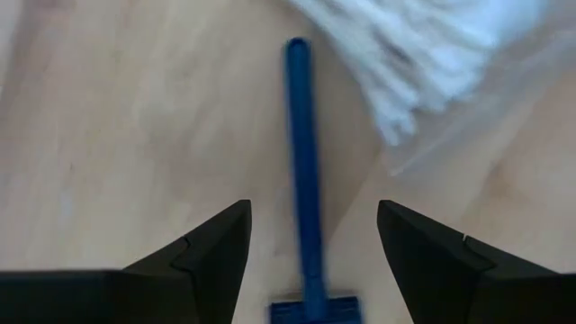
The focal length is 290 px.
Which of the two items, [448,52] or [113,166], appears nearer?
[448,52]

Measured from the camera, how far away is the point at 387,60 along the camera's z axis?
0.095 m

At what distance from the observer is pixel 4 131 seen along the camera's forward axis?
11.0 cm

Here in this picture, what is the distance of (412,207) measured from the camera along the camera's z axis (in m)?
0.125

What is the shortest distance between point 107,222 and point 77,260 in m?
0.023

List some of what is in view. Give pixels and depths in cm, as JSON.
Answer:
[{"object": "blue razor", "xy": [305, 199], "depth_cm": 11.5}]

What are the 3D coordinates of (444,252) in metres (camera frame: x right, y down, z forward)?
(0.036, 0.020, 0.067)

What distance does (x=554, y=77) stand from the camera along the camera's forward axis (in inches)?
4.55

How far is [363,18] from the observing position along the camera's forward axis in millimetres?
92

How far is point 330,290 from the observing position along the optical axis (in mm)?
132

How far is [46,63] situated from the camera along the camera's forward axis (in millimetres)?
105

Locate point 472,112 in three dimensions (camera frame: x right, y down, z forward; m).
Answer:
(0.073, -0.021, 0.117)

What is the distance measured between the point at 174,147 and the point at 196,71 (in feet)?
0.100

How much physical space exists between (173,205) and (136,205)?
1.5 centimetres

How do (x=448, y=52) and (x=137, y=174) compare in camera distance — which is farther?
(x=137, y=174)

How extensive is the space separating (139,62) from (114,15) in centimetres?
1.8

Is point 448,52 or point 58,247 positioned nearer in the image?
point 448,52

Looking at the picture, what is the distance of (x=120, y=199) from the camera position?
0.118 m
